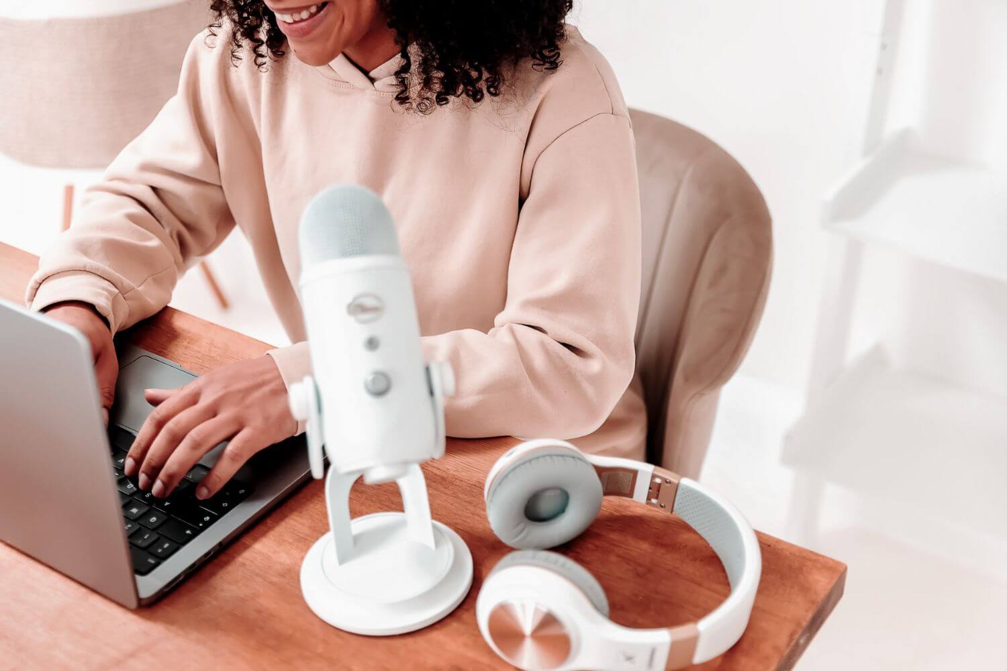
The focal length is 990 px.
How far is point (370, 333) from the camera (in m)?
0.589
